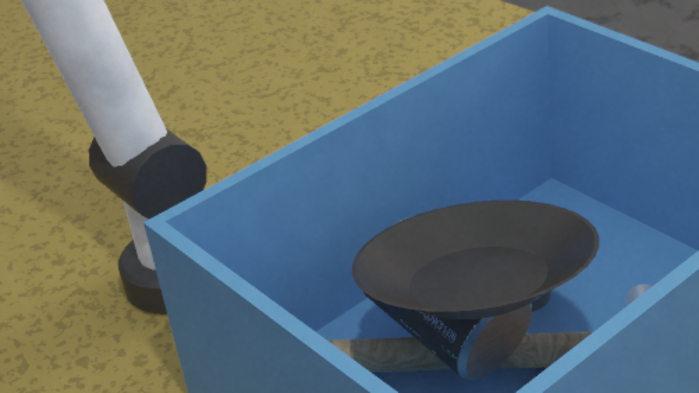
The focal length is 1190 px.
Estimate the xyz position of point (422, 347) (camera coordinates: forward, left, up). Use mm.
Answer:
(875, -54, -111)

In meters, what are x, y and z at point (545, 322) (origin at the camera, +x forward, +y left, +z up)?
(0.921, -0.152, -0.098)

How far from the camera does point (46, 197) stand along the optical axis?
1.151 metres

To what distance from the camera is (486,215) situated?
33.50 inches

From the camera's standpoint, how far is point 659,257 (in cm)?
96.8

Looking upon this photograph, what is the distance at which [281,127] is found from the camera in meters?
1.206

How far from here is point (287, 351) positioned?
0.711 metres

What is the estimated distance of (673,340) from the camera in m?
0.712

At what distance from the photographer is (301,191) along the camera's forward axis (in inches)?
34.36

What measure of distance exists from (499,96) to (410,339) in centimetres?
22.7

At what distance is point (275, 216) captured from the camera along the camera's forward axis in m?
0.865

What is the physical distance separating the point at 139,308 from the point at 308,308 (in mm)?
154
